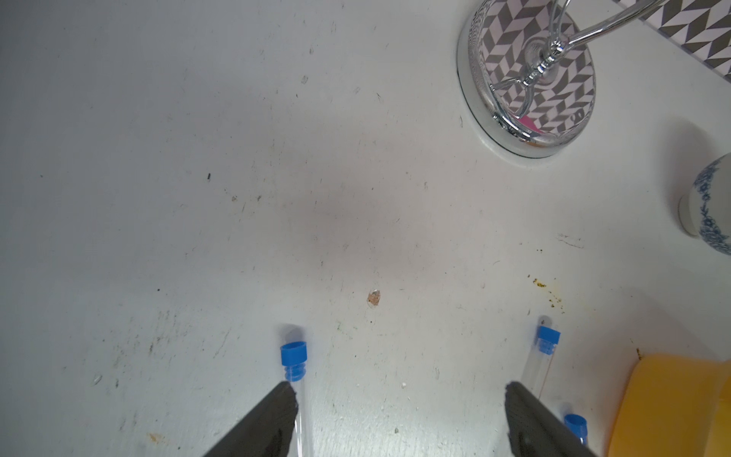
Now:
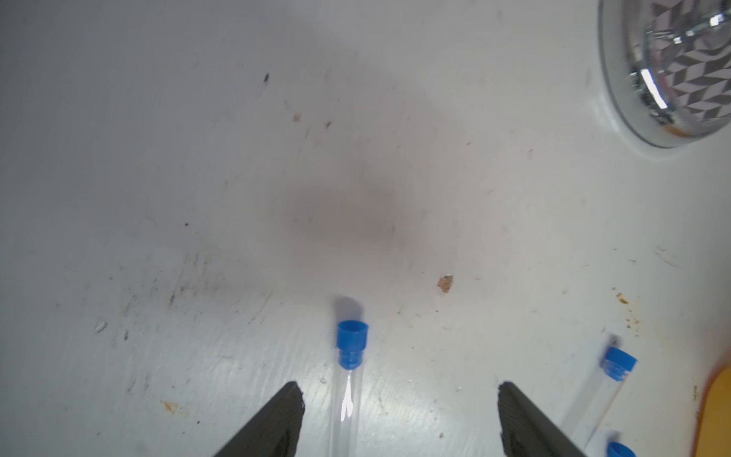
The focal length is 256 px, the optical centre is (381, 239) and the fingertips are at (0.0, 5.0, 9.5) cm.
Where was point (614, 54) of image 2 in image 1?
[476, 105]
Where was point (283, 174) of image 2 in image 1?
[228, 240]
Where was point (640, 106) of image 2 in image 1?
[510, 135]
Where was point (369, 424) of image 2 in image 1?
[327, 428]
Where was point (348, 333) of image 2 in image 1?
[288, 350]
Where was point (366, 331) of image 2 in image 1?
[305, 346]
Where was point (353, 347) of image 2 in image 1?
[293, 361]
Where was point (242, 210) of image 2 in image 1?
[199, 271]
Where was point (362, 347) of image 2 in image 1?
[302, 360]
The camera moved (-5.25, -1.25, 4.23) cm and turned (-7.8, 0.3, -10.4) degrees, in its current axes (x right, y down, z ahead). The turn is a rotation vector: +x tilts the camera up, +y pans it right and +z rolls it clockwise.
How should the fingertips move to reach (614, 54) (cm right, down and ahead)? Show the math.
Match in image 1: (476, 105)
Lens distortion: small
With the camera's turn undone = (476, 105) rotated by (7.8, -0.3, 10.4) degrees = (510, 79)
Parallax in x = 510 − 614 = -104 px
Pixels from centre = 510 − 381 = 129 px
Depth = (focal length × move right − pixels from centre × move ahead) / parallax = (256 × (-5.25) − 129 × 4.23) / (-104) = (-1344 − 545.67) / (-104) = -1889.67 / (-104) = 18.2 cm
Right of the camera ≈ 16.5 cm
Down from the camera ≈ -12.4 cm
From the fingertips = (right, down, depth) − fingertips = (16.5, -12.4, 18.2) − (0.0, 5.0, 9.5) = (16.5, -17.4, 8.7) cm
Between the fingers? no
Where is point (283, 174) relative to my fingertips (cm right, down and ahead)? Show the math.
Match in image 1: (228, 240)
Lens distortion: small
With the camera's turn undone = (228, 240) rotated by (7.8, -0.3, 10.4) degrees = (229, 177)
Parallax in x = 229 − 283 = -54 px
Pixels from centre = 229 − 381 = -152 px
Depth = (focal length × move right − pixels from centre × move ahead) / parallax = (256 × (-5.25) − (-152) × 4.23) / (-54) = (-1344 − (-642.96)) / (-54) = -701.04 / (-54) = 13.0 cm
Right of the camera ≈ -4.9 cm
Down from the camera ≈ -3.1 cm
From the fingertips = (right, down, depth) − fingertips = (-4.9, -3.1, 13.0) − (0.0, 5.0, 9.5) = (-4.9, -8.1, 3.5) cm
Between the fingers? no
